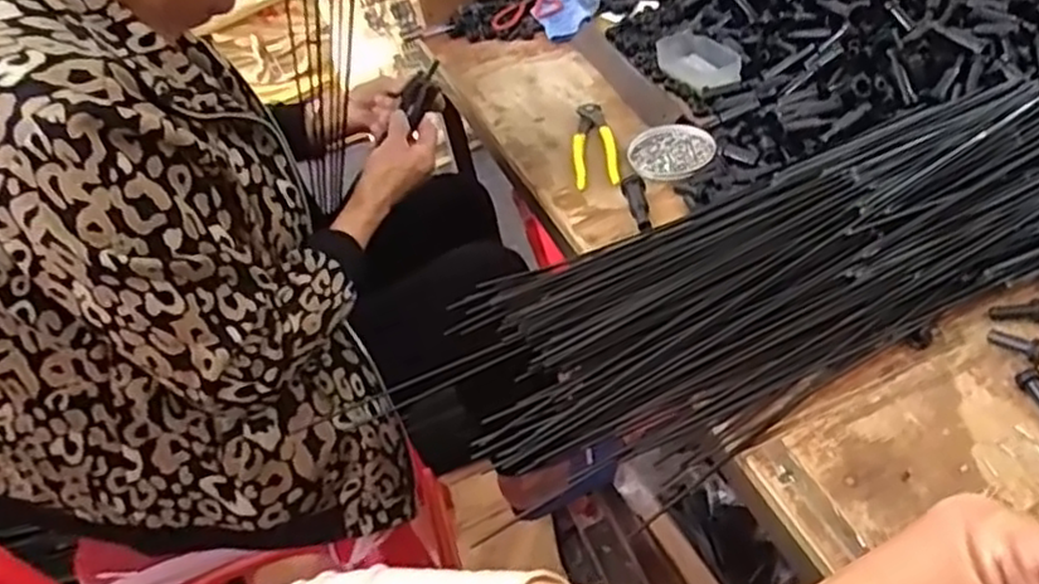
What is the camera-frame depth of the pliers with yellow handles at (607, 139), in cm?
85.3
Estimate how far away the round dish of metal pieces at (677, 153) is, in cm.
81.7
